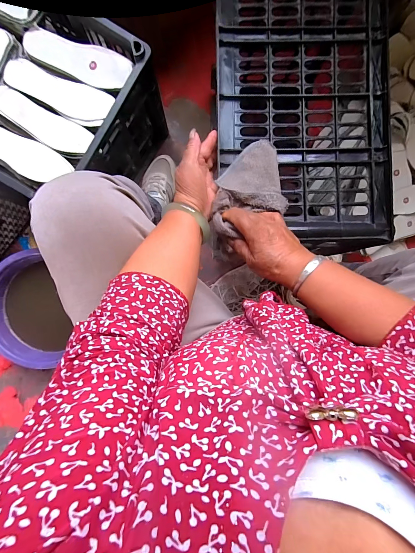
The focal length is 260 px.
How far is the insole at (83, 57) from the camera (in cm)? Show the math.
Endpoints: (23, 37), (128, 78)
True span ≈ 21.6 cm
Span in pixels = √((128 − 23)² + (78 − 37)²) = 113 px
Distance from the camera = focal length × true span ÷ span in pixels = 260 × 21.6 ÷ 113 = 49.7 cm
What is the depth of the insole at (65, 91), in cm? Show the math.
Endpoints: (4, 71), (108, 114)
True span ≈ 21.7 cm
Span in pixels = √((108 − 4)² + (114 − 71)²) = 113 px
Distance from the camera = focal length × true span ÷ span in pixels = 260 × 21.7 ÷ 113 = 49.9 cm
